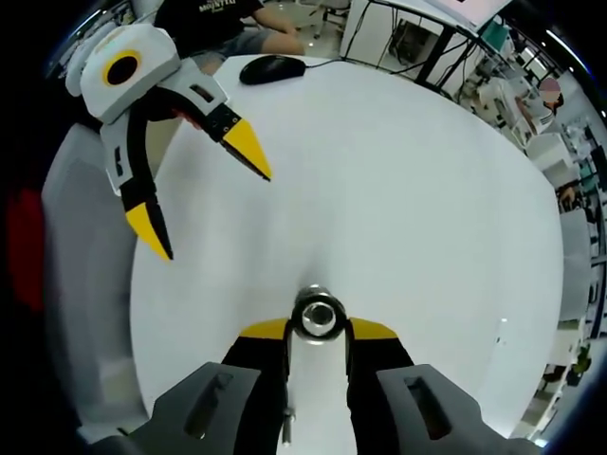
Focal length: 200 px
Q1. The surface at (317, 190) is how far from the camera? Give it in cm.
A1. In camera coordinates, the surface at (317, 190) has a depth of 22.1 centimeters.

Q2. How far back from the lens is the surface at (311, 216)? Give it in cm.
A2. The surface at (311, 216) sits 21.5 centimeters from the camera.

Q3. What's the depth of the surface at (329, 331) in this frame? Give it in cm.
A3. The depth of the surface at (329, 331) is 12.5 centimeters.

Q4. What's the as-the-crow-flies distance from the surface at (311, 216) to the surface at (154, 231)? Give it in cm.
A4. Taking depth into account, the surface at (311, 216) and the surface at (154, 231) are 15.3 centimeters apart.

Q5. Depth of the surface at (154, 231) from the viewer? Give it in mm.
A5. The estimated depth of the surface at (154, 231) from the camera is 115 millimeters.

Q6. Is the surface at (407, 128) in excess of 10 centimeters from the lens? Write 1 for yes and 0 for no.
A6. 1

